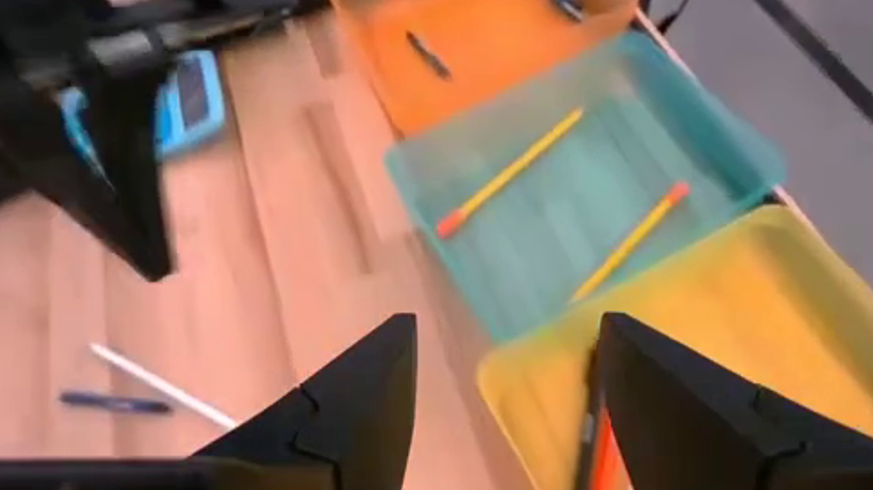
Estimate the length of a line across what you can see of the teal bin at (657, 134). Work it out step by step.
Actual size ~ 26.9 cm
Edge pixels: (438, 251), (716, 101)
Apparent size = sqrt((716 - 438)**2 + (251 - 101)**2) = 316 px
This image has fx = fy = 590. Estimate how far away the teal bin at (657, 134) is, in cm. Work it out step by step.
Distance from the camera = focal length * actual size / apparent size = 590 * 26.9 / 316 = 50.2 cm
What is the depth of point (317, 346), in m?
0.457
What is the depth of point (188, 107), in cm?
56.8
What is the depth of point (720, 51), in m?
1.772
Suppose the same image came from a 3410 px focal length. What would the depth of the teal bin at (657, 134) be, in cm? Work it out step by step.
Distance from the camera = focal length * actual size / apparent size = 3410 * 26.9 / 316 = 290.3 cm
